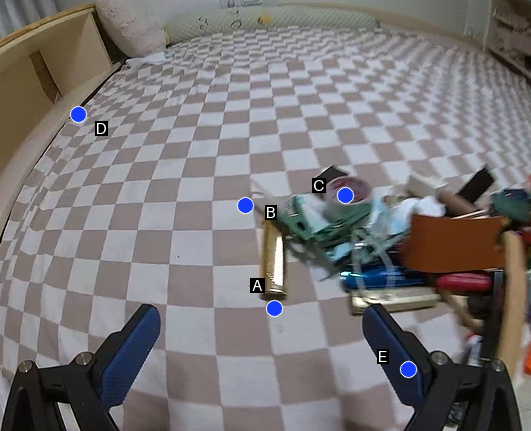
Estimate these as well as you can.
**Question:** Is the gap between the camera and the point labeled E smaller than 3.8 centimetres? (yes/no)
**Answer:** no

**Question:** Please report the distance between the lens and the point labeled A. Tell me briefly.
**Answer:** It's 17.4 centimetres away.

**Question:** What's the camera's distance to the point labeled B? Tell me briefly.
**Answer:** Looks like 24.1 centimetres.

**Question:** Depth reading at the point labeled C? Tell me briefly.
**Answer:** Close to 20.2 centimetres.

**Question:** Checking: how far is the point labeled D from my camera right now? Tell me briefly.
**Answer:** 41.9 centimetres, roughly.

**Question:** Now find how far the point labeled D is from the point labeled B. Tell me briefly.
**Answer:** Somewhere around 51.7 centimetres.

